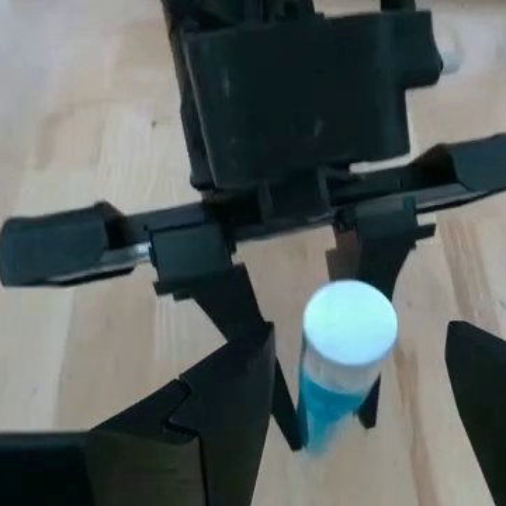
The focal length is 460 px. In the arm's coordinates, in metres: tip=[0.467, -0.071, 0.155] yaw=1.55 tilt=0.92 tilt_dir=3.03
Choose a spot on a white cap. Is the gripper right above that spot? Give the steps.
White cap: pixel (352, 319)
Spot straight below the gripper: (359, 336)
Offset right in the picture ≈ -0.003 m
Offset up in the picture ≈ 0.003 m
Picture right, in the arm's axes = (cos(yaw), sin(yaw)) = (cos(1.55), sin(1.55)) = (0.021, 1.000)
Picture up, in the arm's axes = (-sin(yaw), cos(yaw)) = (-1.000, 0.021)
Move = offset right × picture right + offset up × picture up = -0.003 × (0.021, 1.000) + 0.003 × (-1.000, 0.021) = (-0.003, -0.003) m
Target = tip + move = (0.467, -0.071) + (-0.003, -0.003) = (0.464, -0.074) m
Distance to move = √((-0.003)² + (-0.003)²) = 0.004 m
Lined up (within 0.02 m)? 0.004 < 0.02, so yes
